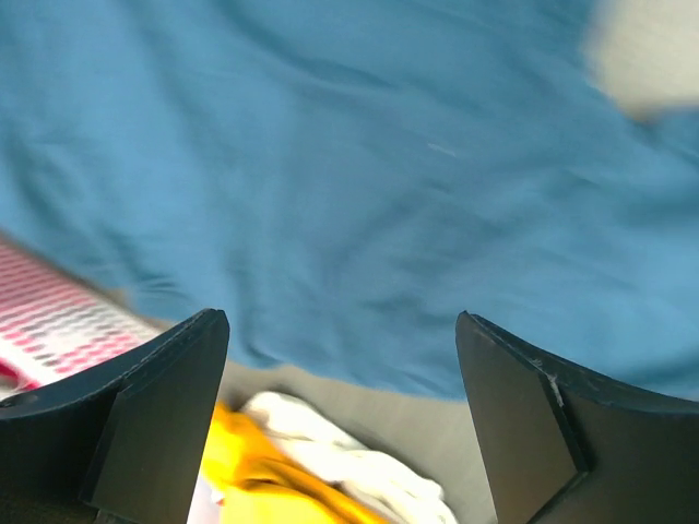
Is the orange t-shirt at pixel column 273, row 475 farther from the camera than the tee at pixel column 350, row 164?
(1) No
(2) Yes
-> 2
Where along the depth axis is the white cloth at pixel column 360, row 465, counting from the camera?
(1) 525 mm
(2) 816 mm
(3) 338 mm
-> 3
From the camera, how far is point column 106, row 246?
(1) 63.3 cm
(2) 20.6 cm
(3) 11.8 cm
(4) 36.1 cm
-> 4
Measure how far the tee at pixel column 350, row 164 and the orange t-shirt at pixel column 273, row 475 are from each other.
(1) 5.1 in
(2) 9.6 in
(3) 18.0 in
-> 2
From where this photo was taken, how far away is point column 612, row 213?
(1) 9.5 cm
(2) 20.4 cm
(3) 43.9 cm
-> 2
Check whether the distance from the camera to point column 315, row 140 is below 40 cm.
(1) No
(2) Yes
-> 2
